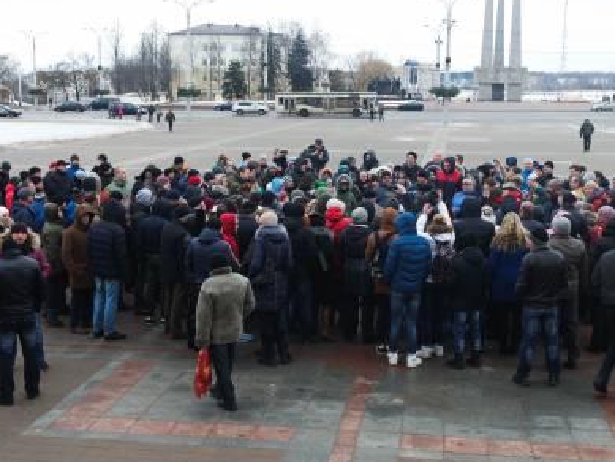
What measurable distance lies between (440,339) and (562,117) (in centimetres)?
6594

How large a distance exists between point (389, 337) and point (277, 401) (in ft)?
5.72

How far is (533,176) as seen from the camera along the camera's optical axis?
50.2 ft

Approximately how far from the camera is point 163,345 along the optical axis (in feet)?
32.6

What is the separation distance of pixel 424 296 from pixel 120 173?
20.3 ft

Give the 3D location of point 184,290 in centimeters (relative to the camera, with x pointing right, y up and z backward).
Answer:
(-144, -69, -1006)

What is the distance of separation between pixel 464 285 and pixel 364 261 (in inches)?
46.8

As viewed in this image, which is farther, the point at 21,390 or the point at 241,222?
the point at 241,222

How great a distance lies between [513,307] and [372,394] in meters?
2.31

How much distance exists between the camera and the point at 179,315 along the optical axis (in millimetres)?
10158

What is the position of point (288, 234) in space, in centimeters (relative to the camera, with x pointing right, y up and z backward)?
(-21, -4, -946)

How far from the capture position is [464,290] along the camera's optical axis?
8937 mm

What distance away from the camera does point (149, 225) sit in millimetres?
10415

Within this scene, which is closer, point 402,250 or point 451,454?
point 451,454

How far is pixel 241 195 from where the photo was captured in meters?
12.2

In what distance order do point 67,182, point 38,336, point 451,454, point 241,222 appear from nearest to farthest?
point 451,454
point 38,336
point 241,222
point 67,182

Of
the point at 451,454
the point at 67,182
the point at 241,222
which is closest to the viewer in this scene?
the point at 451,454

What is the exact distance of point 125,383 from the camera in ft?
28.4

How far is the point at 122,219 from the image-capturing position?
10306mm

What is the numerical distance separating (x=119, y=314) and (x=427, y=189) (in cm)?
545

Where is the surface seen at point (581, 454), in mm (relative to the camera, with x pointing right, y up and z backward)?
(2207, -1805, -6962)

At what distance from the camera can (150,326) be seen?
35.3 ft

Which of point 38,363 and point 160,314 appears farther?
point 160,314
